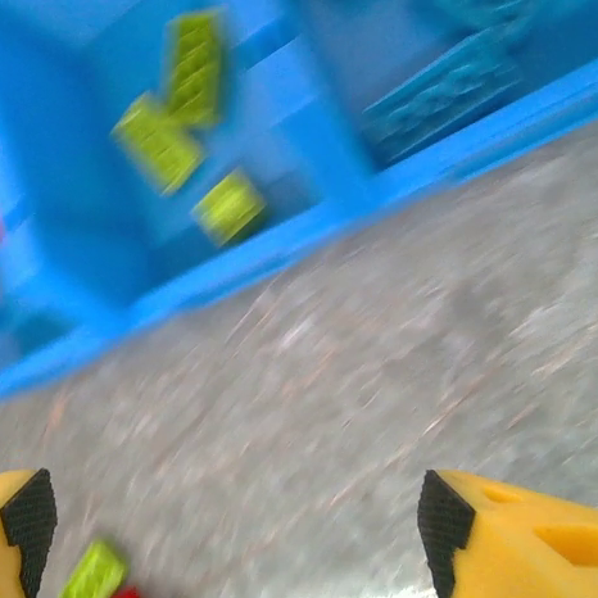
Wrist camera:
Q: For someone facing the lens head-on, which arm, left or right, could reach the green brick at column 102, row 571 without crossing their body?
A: Right.
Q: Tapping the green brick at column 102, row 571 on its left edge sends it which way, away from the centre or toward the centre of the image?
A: Toward the centre.
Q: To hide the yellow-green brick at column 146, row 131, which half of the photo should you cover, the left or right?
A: Left.
